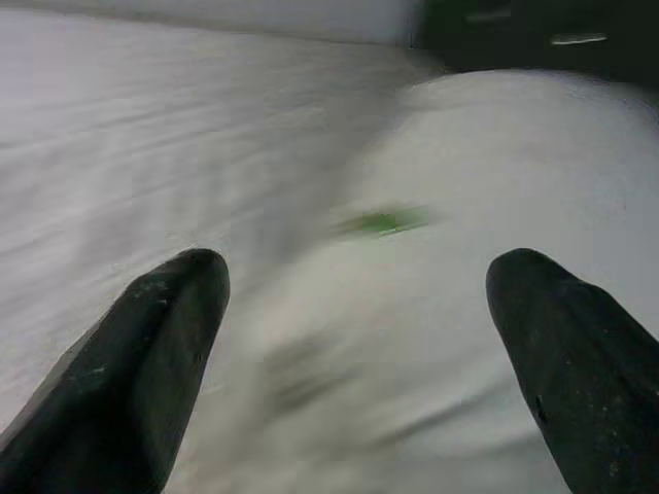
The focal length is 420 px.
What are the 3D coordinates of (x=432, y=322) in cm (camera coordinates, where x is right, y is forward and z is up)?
(3.9, 16.9, -3.0)

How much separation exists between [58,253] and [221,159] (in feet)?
0.728

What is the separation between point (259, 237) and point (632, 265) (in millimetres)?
297

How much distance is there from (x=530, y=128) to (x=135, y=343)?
280 mm

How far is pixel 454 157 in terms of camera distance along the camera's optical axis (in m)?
0.264

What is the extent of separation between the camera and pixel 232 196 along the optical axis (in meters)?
0.450

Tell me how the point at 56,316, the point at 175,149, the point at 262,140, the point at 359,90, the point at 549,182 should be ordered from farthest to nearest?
the point at 359,90 > the point at 262,140 > the point at 175,149 > the point at 56,316 > the point at 549,182

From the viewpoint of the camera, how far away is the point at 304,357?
0.179 meters

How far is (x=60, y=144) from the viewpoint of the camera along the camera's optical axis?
1.610ft

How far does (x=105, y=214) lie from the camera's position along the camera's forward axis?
0.395 m

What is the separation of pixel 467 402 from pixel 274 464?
0.302 feet

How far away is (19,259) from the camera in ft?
1.092

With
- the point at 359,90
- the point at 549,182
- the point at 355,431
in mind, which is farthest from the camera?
the point at 359,90

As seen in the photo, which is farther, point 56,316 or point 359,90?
point 359,90

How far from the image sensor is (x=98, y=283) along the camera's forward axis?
324 millimetres

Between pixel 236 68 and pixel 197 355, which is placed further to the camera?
pixel 236 68

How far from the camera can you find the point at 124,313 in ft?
0.223

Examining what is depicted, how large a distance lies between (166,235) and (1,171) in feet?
0.676

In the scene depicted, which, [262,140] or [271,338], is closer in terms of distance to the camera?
[271,338]

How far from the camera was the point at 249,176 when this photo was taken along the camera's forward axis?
1.602 ft

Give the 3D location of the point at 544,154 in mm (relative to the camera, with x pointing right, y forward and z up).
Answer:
(121, 245, 54)

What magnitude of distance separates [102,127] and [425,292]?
524 mm

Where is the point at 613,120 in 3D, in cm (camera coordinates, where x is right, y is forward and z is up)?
(18.8, 28.5, 8.6)
